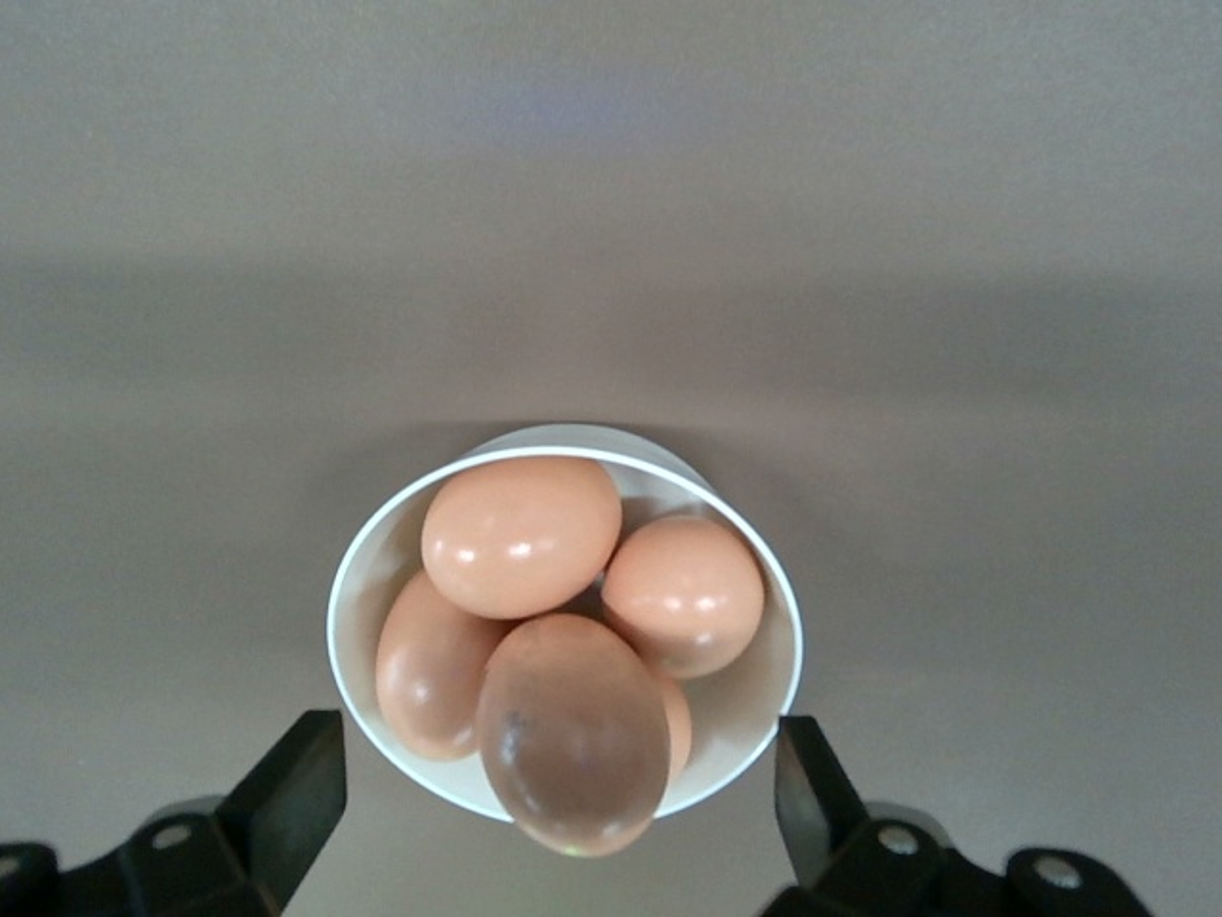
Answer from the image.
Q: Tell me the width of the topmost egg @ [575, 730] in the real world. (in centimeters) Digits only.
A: 4.3
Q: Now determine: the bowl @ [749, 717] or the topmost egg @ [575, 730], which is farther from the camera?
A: bowl
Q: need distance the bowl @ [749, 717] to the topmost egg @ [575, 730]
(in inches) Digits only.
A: 2.4
